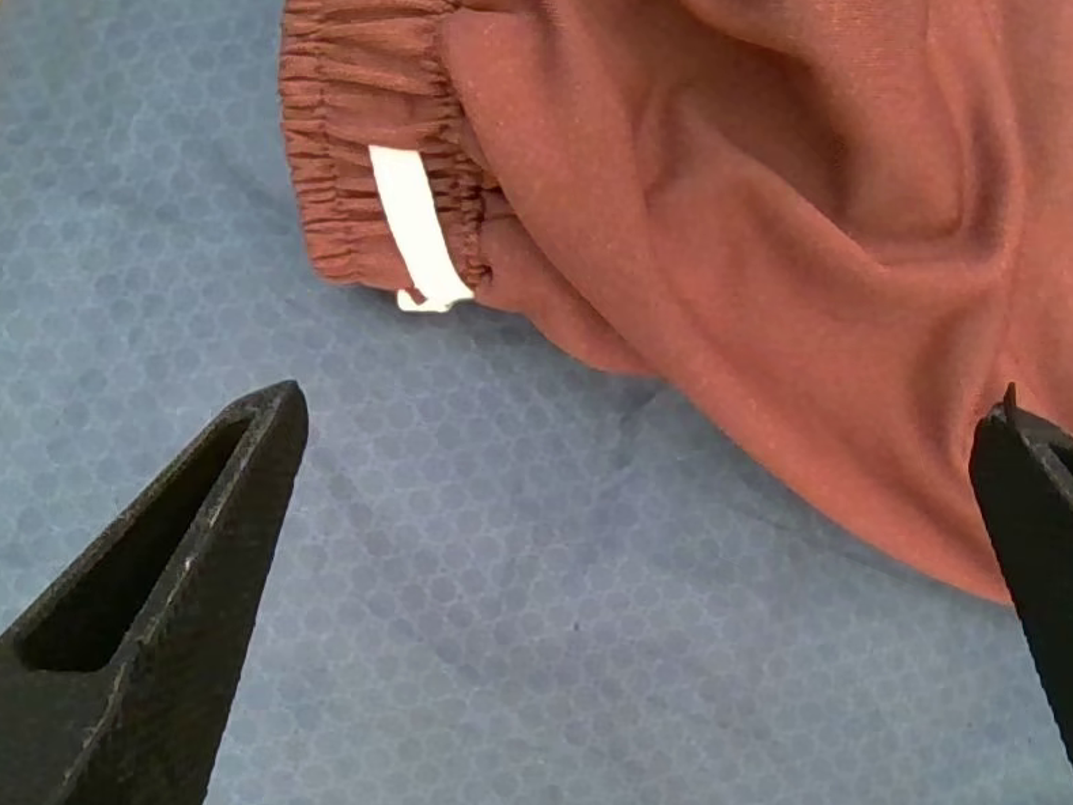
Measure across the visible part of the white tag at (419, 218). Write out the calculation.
Actual size ≈ 3.7 cm
Opposite edges: (407, 150), (437, 311)
Apparent size = √((437 − 407)² + (311 − 150)²) = 164 px
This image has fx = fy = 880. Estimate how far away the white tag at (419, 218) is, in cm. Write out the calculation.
Depth = focal length × actual size ÷ apparent size = 880 × 3.7 ÷ 164 = 19.9 cm
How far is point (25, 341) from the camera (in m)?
0.21
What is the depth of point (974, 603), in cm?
25.3
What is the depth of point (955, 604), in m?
0.25
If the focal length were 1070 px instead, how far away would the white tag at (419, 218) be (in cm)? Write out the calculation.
Depth = focal length × actual size ÷ apparent size = 1070 × 3.7 ÷ 164 = 24.1 cm
